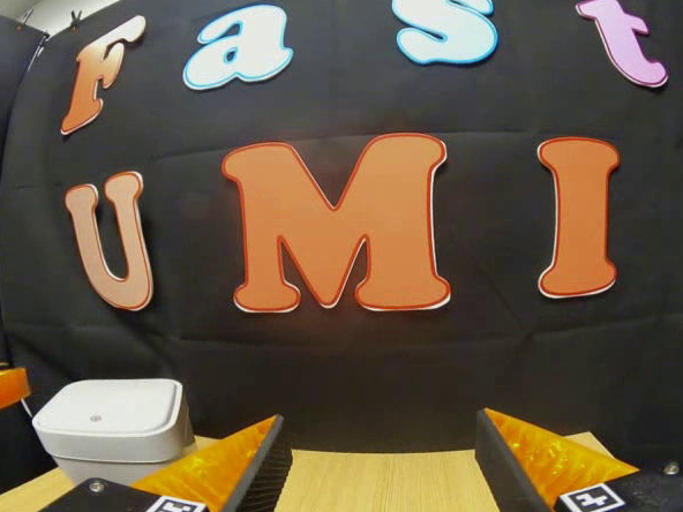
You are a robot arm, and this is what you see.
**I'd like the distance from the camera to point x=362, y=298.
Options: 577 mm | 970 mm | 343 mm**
577 mm

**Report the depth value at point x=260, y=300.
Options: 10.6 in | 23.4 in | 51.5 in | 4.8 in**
23.4 in

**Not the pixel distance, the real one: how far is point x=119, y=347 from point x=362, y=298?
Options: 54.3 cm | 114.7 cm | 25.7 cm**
54.3 cm

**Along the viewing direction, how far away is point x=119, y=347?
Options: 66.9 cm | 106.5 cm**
66.9 cm

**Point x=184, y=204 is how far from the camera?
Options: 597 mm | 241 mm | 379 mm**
597 mm

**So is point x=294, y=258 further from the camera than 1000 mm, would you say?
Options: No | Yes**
No

